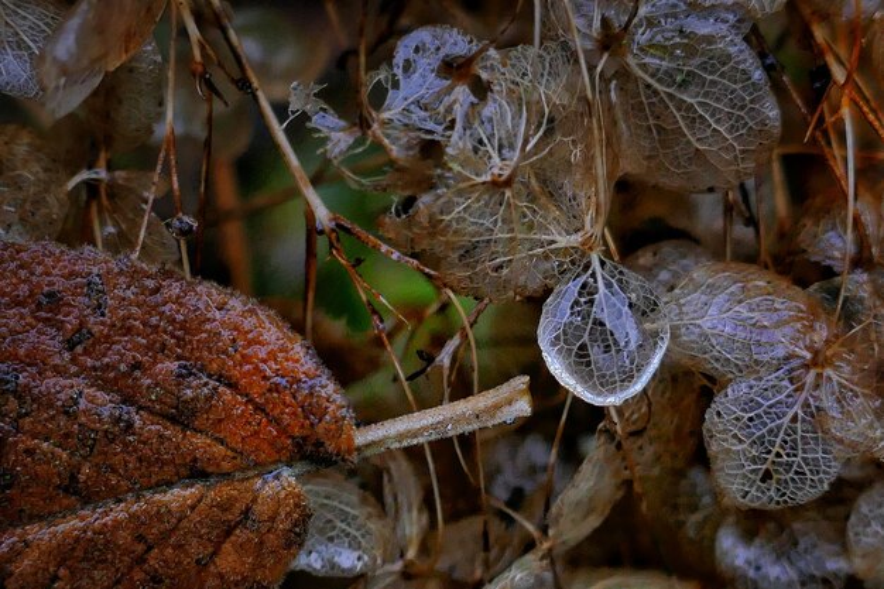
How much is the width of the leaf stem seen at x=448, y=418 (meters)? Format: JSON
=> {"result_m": 0.003}
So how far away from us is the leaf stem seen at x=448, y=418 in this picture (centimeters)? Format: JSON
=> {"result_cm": 15.2}
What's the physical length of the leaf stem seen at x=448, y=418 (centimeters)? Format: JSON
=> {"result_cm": 1.9}
